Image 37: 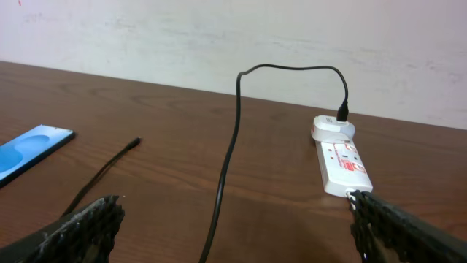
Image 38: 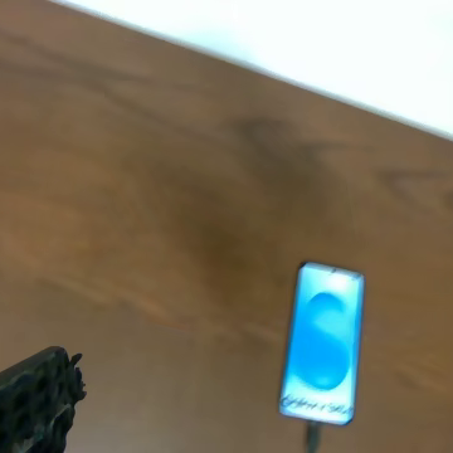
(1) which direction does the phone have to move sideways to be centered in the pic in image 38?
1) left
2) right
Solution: 1
